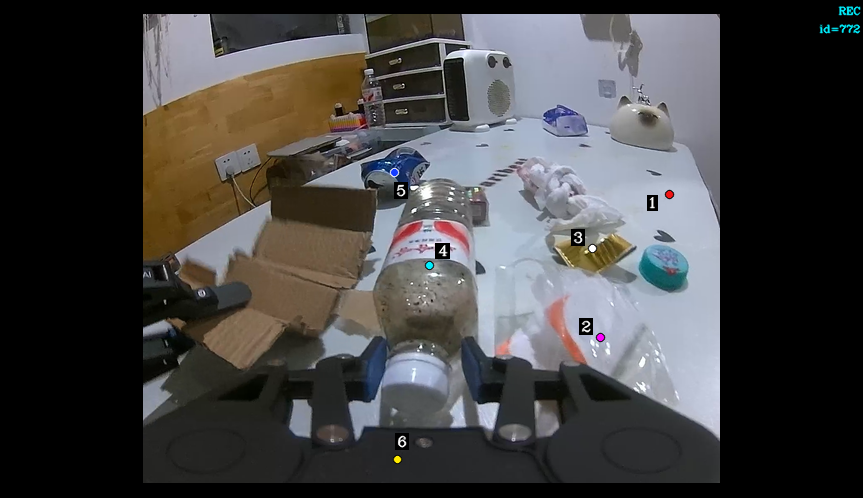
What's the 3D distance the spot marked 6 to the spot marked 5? 376 mm
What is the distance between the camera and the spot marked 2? 144 mm
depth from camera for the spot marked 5 395 mm
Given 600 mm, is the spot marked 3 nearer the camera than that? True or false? true
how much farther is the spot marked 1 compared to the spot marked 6 313 mm
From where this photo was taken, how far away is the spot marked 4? 134 mm
